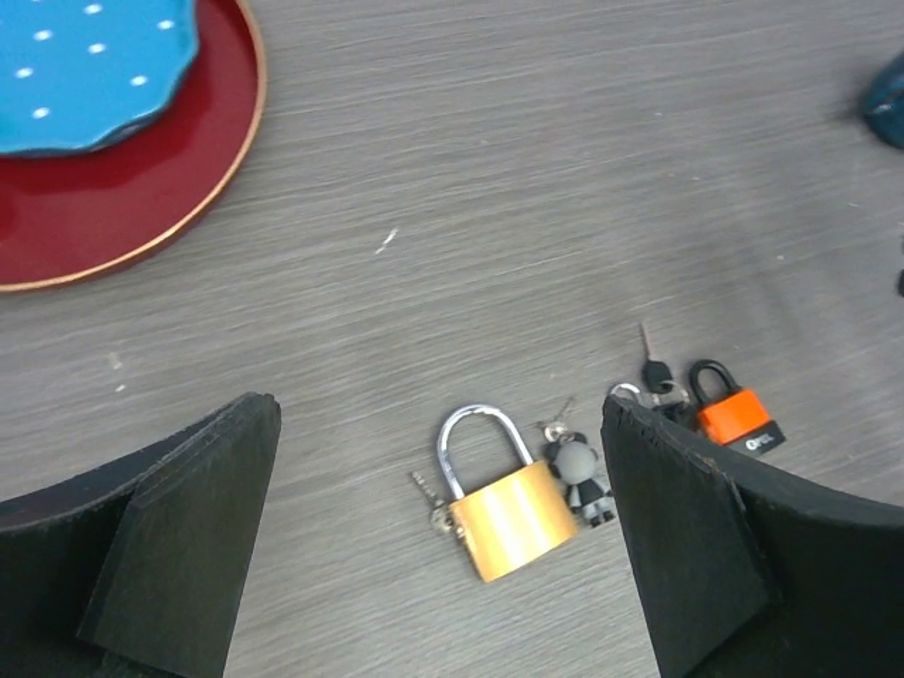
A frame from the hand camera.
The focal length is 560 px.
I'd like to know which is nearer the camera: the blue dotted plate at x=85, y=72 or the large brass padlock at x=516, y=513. the large brass padlock
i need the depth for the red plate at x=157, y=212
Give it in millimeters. about 358 millimeters
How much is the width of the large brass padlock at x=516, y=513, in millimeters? about 65 millimeters
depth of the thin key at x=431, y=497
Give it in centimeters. about 33.9 centimeters
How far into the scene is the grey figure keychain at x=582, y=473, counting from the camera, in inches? about 13.5 inches
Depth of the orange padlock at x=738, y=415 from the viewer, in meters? about 0.365 meters
